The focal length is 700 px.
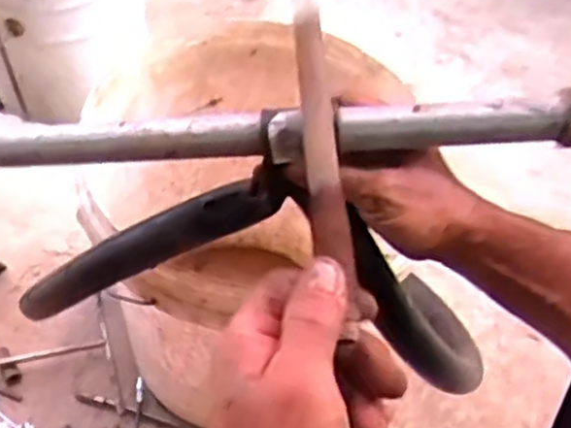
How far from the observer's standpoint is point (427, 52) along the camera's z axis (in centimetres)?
135.4

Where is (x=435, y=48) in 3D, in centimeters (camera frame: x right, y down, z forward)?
(26.3, -29.4, 136.9)

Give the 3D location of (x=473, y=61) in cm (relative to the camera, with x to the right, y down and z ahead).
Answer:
(32.9, -26.6, 136.5)

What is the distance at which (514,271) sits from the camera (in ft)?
1.507

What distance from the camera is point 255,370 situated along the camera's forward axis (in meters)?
0.292

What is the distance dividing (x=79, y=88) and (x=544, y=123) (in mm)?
867

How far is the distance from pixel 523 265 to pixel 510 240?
18mm

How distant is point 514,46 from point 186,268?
1082mm

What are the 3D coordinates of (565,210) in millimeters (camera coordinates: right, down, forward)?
(402, 1, 1098)

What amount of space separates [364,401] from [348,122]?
0.601ft

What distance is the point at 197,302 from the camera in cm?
53.4

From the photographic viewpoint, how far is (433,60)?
52.87 inches

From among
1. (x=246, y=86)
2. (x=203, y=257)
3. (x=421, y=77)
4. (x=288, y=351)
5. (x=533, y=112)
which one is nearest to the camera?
(x=288, y=351)

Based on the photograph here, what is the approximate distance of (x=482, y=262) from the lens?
1.520ft

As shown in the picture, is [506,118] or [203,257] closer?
[506,118]

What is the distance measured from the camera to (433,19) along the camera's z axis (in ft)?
4.689

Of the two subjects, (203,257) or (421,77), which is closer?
(203,257)

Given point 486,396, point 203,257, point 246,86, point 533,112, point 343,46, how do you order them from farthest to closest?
point 486,396 > point 246,86 > point 343,46 > point 203,257 > point 533,112

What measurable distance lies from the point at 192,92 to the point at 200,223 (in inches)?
11.39

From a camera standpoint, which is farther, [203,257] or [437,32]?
[437,32]

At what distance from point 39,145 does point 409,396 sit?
574 mm

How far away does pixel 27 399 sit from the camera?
2.661ft

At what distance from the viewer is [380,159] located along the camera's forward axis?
0.448 metres
